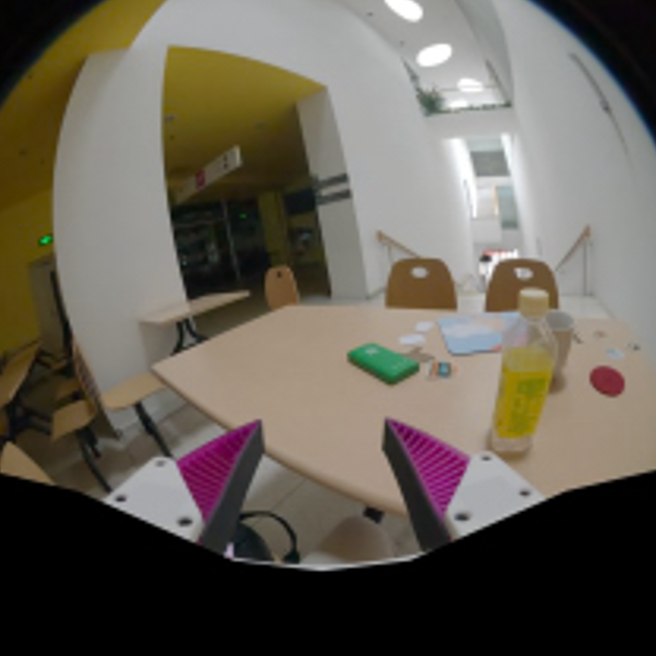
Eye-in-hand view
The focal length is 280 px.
Which of the point at (342, 430) and the point at (175, 439) is the camera farther from? Answer: point at (175, 439)
Please estimate how far the point at (294, 351) lies from the point at (206, 206). [meters] Answer: 8.18
Between the point at (206, 206) and the point at (244, 105), which is further from where the shot was taken? Answer: point at (206, 206)
Can you measure the point at (257, 219) to the point at (175, 439)? [meters] Answer: 8.00
